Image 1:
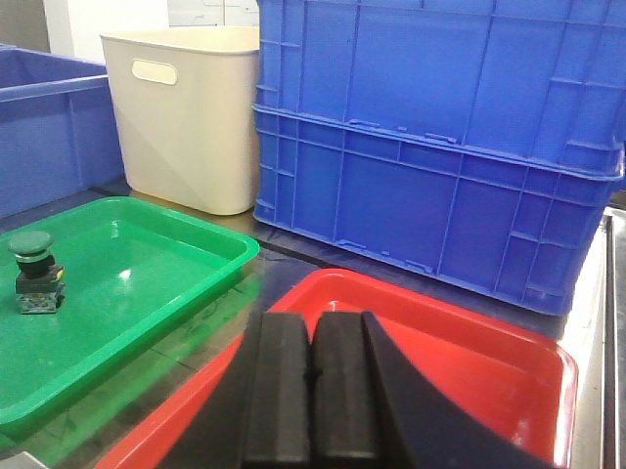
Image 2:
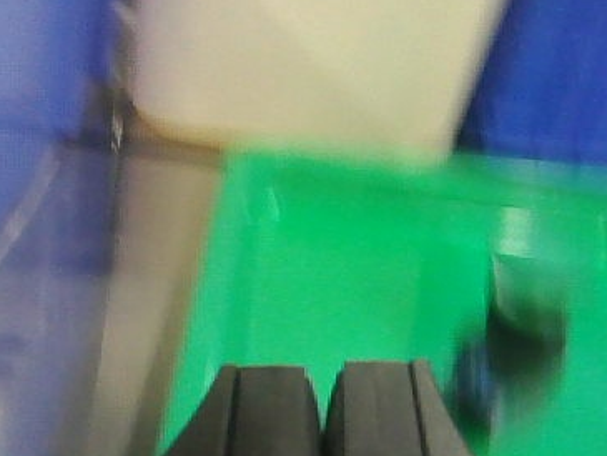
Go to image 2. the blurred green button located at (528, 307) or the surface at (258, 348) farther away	the surface at (258, 348)
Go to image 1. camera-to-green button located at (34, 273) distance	46 cm
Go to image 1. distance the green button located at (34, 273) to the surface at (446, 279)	43 cm
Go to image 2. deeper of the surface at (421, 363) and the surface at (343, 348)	the surface at (343, 348)
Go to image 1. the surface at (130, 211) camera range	66 cm
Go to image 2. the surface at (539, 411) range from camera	31 cm
